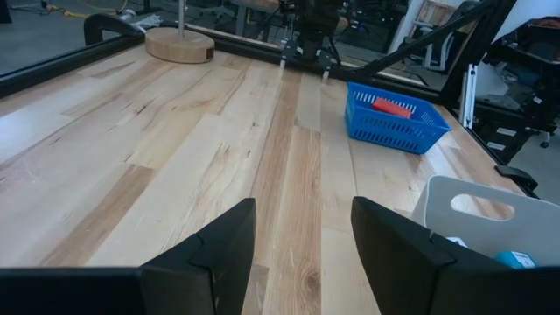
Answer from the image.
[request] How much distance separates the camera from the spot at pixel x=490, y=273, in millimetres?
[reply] Approximately 45 millimetres.
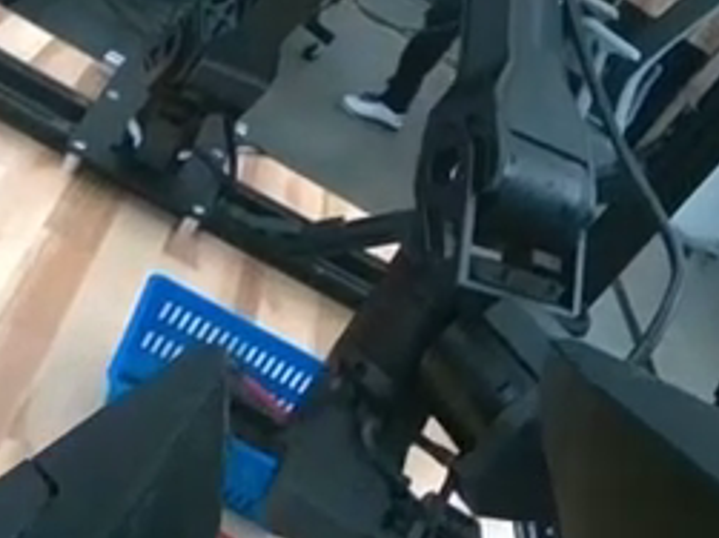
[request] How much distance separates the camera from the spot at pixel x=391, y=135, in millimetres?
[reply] Approximately 3766 millimetres.
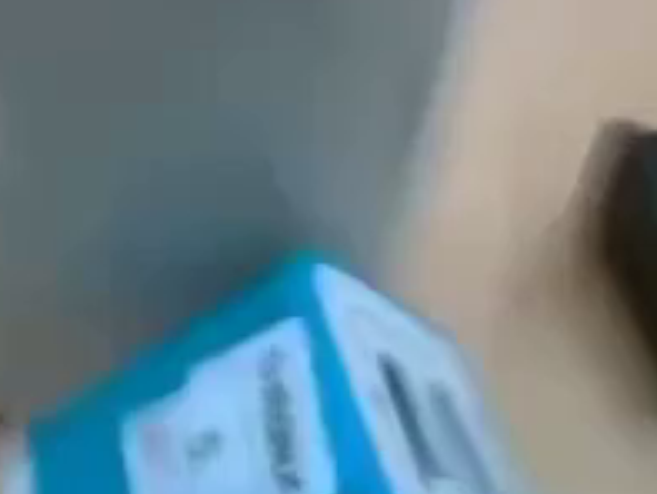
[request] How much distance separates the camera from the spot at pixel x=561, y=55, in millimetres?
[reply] Approximately 180 millimetres.
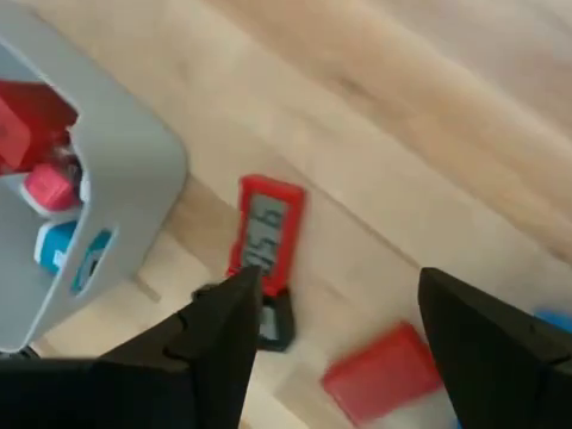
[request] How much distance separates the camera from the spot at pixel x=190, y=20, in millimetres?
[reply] Approximately 225 millimetres.
